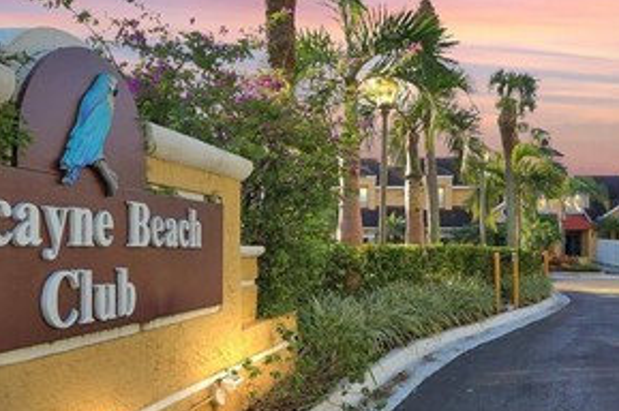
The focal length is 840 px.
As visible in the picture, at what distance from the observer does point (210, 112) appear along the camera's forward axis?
27.5 ft

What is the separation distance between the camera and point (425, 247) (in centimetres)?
1697

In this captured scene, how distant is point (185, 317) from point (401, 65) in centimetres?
1003

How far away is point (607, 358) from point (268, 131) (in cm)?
620

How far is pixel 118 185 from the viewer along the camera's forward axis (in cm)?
495

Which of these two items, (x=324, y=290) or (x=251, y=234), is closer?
(x=251, y=234)

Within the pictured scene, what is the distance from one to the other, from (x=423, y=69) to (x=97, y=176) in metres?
11.5

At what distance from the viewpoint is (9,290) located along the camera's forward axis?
3785 mm

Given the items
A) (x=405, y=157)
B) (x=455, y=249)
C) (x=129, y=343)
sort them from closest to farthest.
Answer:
(x=129, y=343), (x=455, y=249), (x=405, y=157)

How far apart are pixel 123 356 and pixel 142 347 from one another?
28 centimetres

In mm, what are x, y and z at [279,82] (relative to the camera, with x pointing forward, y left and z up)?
(10009, 349, 1452)

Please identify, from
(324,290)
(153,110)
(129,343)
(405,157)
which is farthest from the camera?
(405,157)

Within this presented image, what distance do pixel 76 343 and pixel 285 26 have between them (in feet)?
30.9

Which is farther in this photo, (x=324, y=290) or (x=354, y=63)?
(x=354, y=63)

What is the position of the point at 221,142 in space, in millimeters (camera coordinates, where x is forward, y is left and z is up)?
(8318, 859, 617)

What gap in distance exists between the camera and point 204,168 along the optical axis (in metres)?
6.49

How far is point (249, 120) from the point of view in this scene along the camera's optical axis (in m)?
8.38

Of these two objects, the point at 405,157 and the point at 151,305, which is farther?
the point at 405,157

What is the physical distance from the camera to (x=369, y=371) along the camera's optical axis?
30.3 ft

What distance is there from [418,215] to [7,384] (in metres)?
26.4

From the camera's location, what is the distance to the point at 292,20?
13.3 meters

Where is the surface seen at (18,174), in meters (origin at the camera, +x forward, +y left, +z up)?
(3.88, 1.33, 0.14)

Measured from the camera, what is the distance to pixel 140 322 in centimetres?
519
